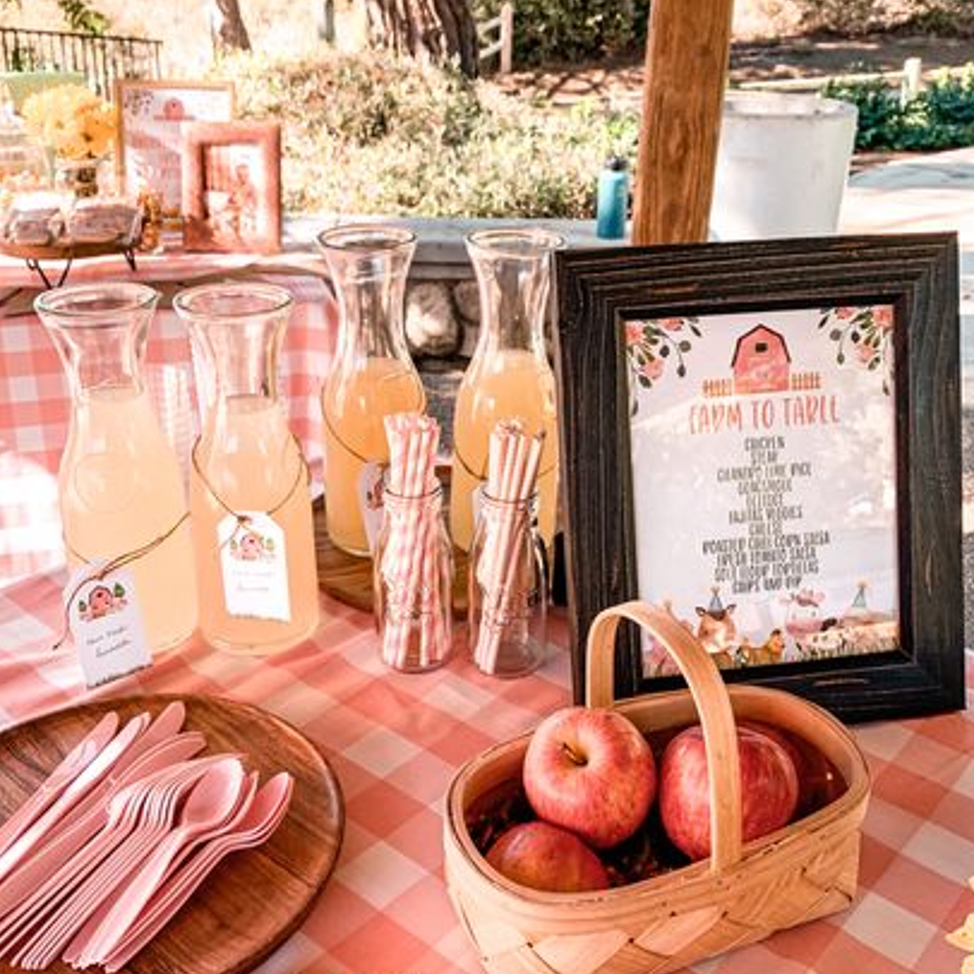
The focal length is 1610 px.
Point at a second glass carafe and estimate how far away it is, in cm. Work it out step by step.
Location: (118, 454)
Endpoints: (85, 286), (157, 651)
Apparent size = √((157 − 85)² + (651 − 286)²) = 372 px
Actual size ≈ 26.7 cm
Depth = focal length × actual size ÷ apparent size = 1610 × 26.7 ÷ 372 = 115.6 cm
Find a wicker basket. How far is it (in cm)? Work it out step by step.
Location: (675, 900)
Endpoints: (483, 953), (848, 732)
Apparent size = √((848 − 483)² + (953 − 732)²) = 427 px
Actual size ≈ 22.5 cm
Depth = focal length × actual size ÷ apparent size = 1610 × 22.5 ÷ 427 = 84.8 cm
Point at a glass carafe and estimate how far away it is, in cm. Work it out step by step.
Location: (245, 473)
Endpoints: (231, 286), (265, 651)
Apparent size = √((265 − 231)² + (651 − 286)²) = 367 px
Actual size ≈ 26.6 cm
Depth = focal length × actual size ÷ apparent size = 1610 × 26.6 ÷ 367 = 116.7 cm
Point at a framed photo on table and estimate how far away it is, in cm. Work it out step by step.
Location: (771, 459)
Endpoints: (684, 248), (872, 713)
Apparent size = √((872 − 684)² + (713 − 248)²) = 502 px
Actual size ≈ 33.9 cm
Depth = focal length × actual size ÷ apparent size = 1610 × 33.9 ÷ 502 = 108.7 cm
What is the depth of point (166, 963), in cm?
89.4
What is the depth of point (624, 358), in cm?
106.5
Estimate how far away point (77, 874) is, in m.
0.929
